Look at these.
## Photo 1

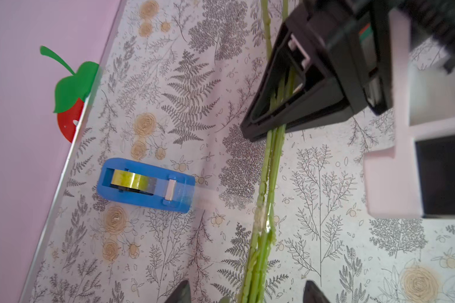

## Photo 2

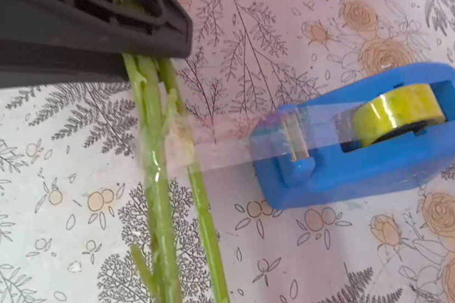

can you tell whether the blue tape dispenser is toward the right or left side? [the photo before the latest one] Left
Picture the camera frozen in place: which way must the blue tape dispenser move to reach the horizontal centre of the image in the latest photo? Left
